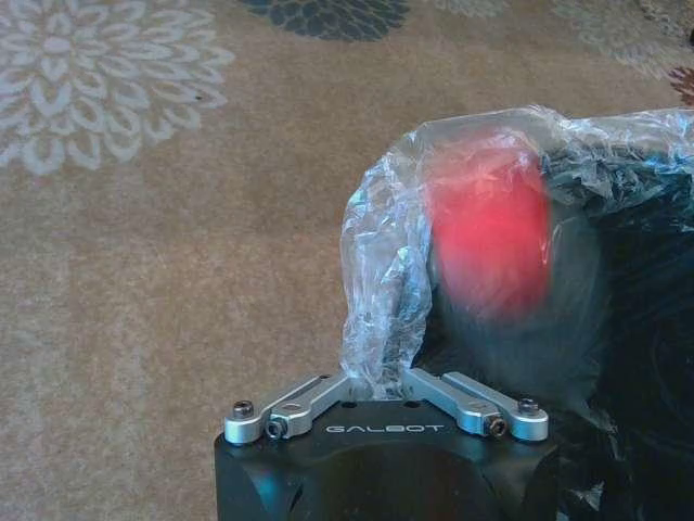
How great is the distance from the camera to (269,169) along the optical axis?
0.557m

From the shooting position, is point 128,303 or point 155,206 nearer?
point 128,303

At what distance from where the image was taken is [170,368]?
1.338ft

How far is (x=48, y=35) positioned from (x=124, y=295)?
41.2 centimetres

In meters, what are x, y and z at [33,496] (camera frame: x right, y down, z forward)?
(-0.250, 0.182, 0.335)

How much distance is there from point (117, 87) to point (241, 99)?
15.9 cm

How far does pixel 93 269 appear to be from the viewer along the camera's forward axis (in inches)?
17.13

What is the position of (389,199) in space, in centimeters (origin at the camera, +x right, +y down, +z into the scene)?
(1.5, -2.5, 16.0)

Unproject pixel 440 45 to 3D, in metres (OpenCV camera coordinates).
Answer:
(0.173, -0.420, 0.807)

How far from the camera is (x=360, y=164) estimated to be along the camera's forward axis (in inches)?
23.73

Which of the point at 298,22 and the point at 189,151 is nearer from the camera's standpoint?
the point at 189,151

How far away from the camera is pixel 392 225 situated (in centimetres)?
15.8

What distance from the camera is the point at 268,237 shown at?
507 millimetres

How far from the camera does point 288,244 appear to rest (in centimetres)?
50.8

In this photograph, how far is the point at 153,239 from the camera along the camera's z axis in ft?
1.537

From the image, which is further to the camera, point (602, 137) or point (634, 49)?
point (634, 49)

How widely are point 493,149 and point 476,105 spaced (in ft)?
2.107

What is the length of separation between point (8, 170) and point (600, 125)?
55.9 cm

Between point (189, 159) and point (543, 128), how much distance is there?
1.512 feet

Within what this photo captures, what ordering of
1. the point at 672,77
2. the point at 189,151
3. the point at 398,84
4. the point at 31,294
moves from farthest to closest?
the point at 672,77, the point at 398,84, the point at 189,151, the point at 31,294

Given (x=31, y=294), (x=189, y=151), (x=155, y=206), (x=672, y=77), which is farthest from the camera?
(x=672, y=77)

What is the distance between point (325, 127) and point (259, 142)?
104 mm

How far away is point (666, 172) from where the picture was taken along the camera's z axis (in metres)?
0.191
